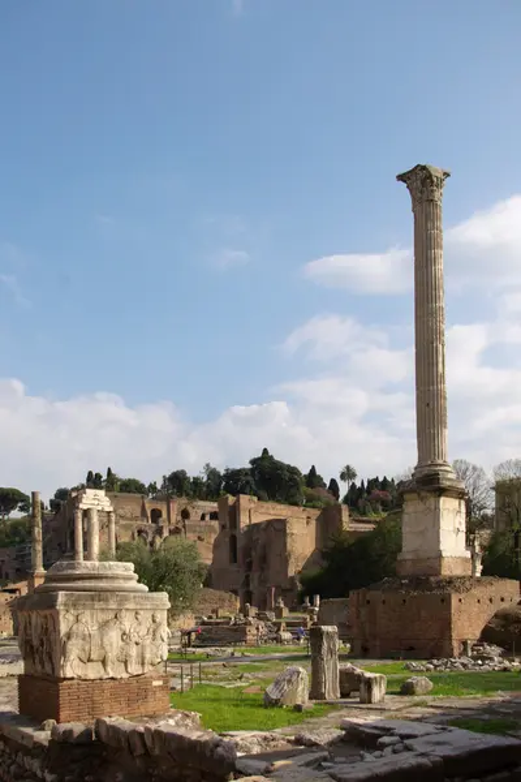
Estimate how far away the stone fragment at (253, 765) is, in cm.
623.4
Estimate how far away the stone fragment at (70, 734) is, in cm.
793.8
